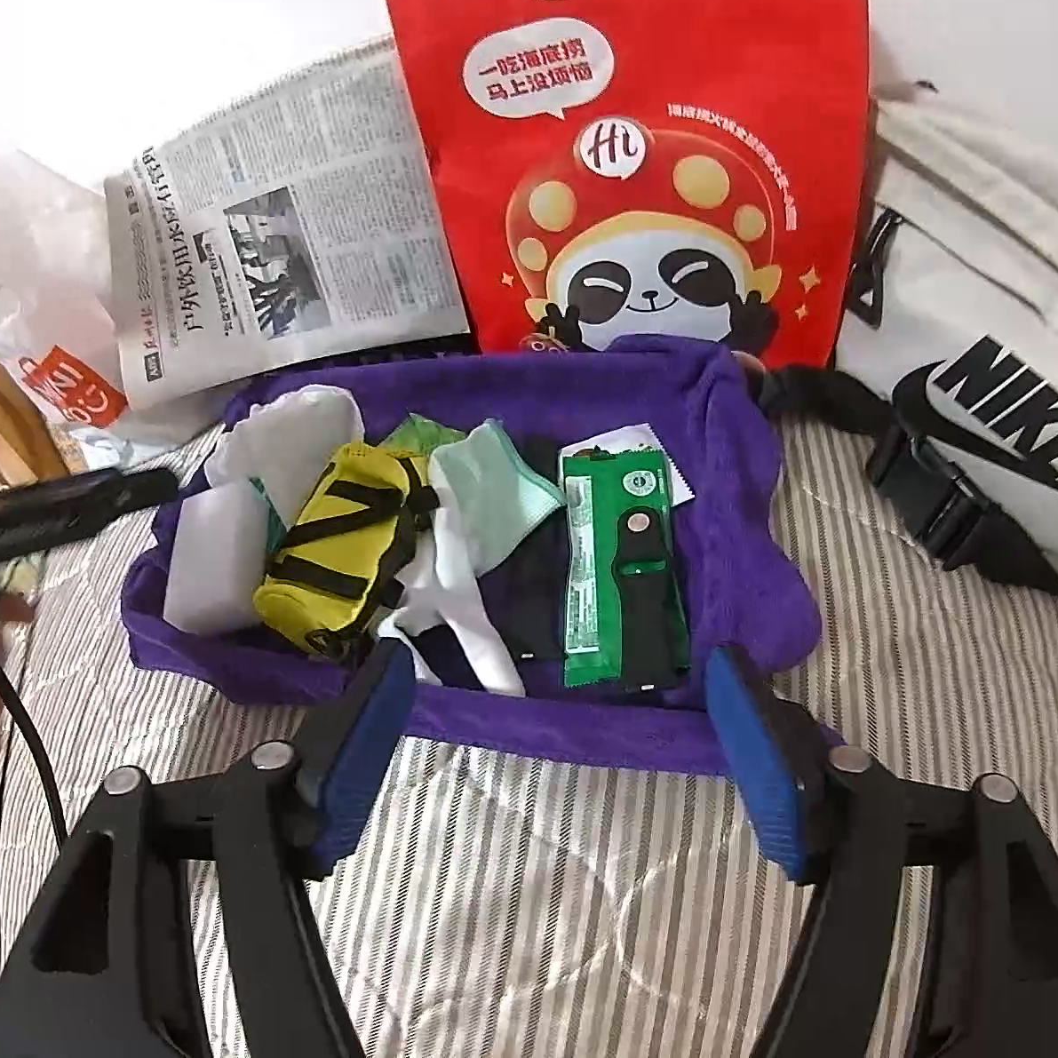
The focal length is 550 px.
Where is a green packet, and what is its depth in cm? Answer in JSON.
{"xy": [626, 631], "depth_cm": 23.2}
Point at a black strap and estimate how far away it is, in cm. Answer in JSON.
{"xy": [942, 506], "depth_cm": 22.4}
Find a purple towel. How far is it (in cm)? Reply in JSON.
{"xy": [744, 594], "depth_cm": 20.7}
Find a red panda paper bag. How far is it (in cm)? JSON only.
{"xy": [640, 113], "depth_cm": 21.3}
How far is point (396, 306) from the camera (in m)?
0.323
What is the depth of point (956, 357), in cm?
21.1
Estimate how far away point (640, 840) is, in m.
0.184
